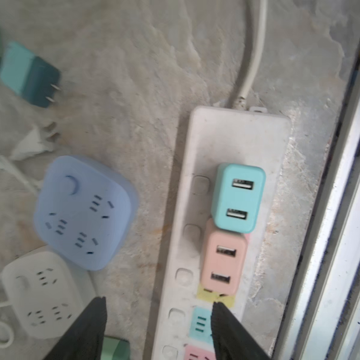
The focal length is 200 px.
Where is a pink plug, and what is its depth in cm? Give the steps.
Pixel: (223, 263)
Opposite edges: (218, 294), (227, 232)
Size in pixels = √((227 - 218)² + (294 - 232)²) = 63 px
Actual size ≈ 4.2 cm
Distance from the camera = focal length × actual size / size in pixels = 200 × 4.2 / 63 = 13.3 cm
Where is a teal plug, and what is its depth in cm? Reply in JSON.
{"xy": [238, 198], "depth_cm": 12.5}
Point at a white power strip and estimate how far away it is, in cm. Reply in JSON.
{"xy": [232, 137], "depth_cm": 16.2}
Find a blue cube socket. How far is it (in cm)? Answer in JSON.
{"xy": [85, 212], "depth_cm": 20.0}
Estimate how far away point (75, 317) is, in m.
0.227
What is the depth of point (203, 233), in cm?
18.1
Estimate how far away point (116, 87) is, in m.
0.204
